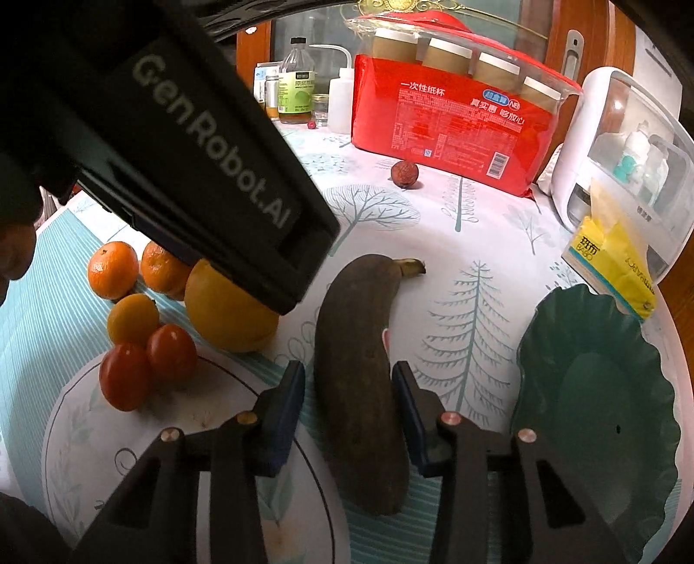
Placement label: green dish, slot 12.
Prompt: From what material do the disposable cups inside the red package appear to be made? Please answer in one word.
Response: Paper

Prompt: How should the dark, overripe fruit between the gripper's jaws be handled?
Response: Gently, with a light grip.

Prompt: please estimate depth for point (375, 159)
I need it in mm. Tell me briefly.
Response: 328mm from the camera.

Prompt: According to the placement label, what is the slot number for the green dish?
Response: The slot number is 12.

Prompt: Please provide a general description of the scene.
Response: A gripper is positioned over a table covered with a cloth that bears tree patterns. Several fruits, a scalloped dish and a round plate-like design are visible in the foreground. Packaged goods, bottles and a white container stand toward the back.

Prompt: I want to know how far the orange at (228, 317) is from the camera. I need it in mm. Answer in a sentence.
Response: The camera is 107mm from the orange at (228, 317).

